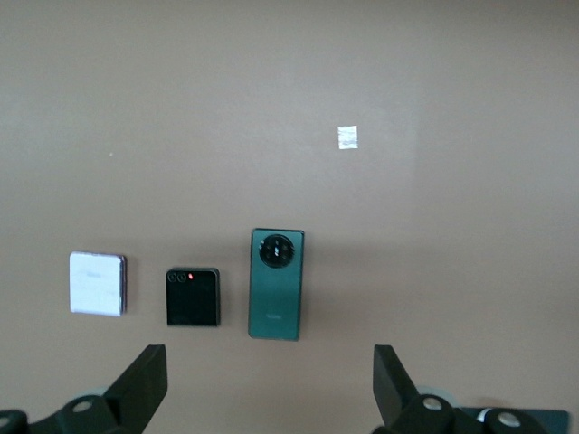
How far away is the phone at x=276, y=248 from the hand's fingertips? Approximately 31.3 cm.
